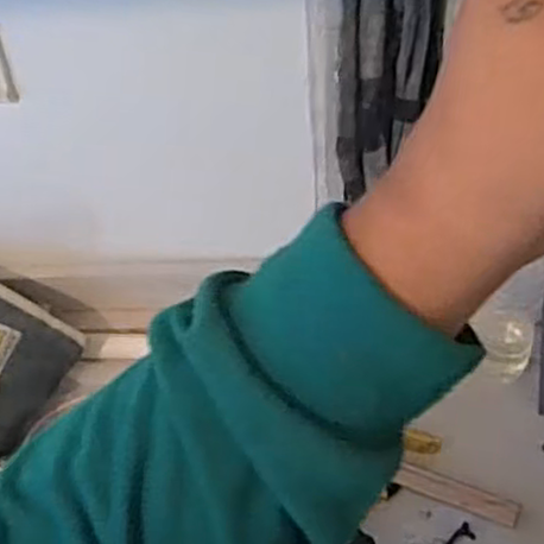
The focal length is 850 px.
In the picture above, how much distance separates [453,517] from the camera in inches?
27.78

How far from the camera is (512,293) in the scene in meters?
0.762

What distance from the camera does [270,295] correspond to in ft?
0.844

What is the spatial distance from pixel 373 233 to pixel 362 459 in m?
0.073

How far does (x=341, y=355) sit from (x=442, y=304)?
0.108 feet

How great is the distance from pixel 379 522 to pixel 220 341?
0.503 meters

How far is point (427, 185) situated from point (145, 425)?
4.52 inches

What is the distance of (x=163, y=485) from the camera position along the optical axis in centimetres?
26.5

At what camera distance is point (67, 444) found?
28.2cm

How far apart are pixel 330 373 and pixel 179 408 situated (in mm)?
49

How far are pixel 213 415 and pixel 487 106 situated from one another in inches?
4.59

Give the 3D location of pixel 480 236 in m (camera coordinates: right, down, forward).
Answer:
(0.057, -0.009, 0.235)

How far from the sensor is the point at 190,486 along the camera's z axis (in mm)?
260

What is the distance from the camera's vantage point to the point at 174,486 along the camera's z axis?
0.263m

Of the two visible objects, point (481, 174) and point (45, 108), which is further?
point (45, 108)

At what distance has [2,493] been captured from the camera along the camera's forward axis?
285 mm

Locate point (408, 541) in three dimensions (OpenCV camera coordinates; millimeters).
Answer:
(113, 224, 692)

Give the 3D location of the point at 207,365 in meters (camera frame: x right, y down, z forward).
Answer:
(-0.019, 0.028, 0.253)

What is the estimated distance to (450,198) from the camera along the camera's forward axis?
232 millimetres
